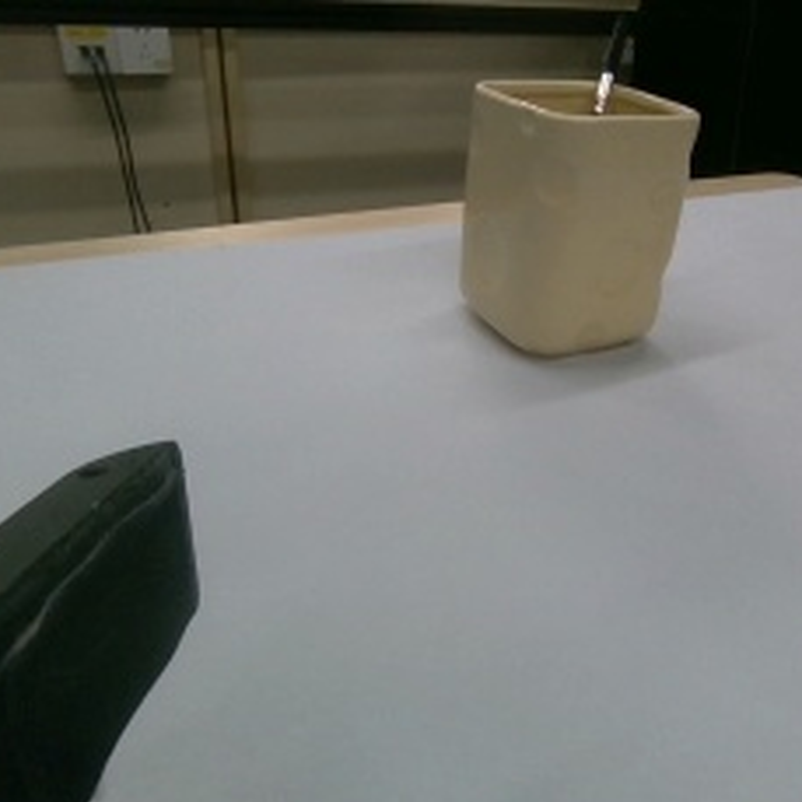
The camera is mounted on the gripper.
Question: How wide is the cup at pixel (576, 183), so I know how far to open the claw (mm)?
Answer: 93 mm

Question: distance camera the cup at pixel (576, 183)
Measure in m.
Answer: 0.30 m

